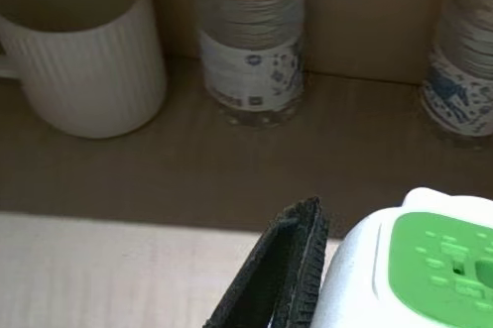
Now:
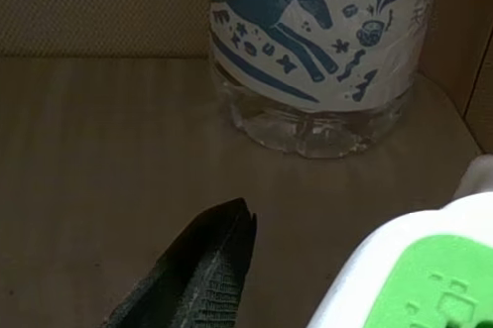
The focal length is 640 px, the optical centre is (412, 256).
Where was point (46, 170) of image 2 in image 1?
[347, 136]
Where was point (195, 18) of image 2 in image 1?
[417, 70]
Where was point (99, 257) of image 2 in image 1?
[363, 177]
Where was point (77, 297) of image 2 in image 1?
[354, 192]
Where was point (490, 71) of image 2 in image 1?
out of view
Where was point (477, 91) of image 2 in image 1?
out of view
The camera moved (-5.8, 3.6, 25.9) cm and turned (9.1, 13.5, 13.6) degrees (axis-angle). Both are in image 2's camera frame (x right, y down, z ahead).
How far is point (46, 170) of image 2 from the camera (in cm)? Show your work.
In image 1: (347, 136)
Lens distortion: small
With the camera's turn undone = (347, 136) rotated by (-9.1, -13.5, -13.6) degrees = (175, 272)
Shift in x = 175 - 46 = 129 px
Pixels from centre = 175 - 412 = -237 px
Depth = (focal length * move right - pixels from centre * move ahead) / shift = (640 * (-5.8) - (-237) * 25.9) / 129 = (-3712 - (-6138.3)) / 129 = 2426.3 / 129 = 18.8 cm
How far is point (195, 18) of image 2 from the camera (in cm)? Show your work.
In image 1: (417, 70)
Lens distortion: small
With the camera's turn undone = (417, 70) rotated by (-9.1, -13.5, -13.6) degrees = (235, 193)
Shift in y = 193 - 18 = 175 px
Pixels from centre = 193 - 256 = -63 px
Depth = (focal length * move down - pixels from centre * move ahead) / shift = (640 * 3.6 - (-63) * 25.9) / 175 = (2304 - (-1631.7)) / 175 = 3935.7 / 175 = 22.5 cm
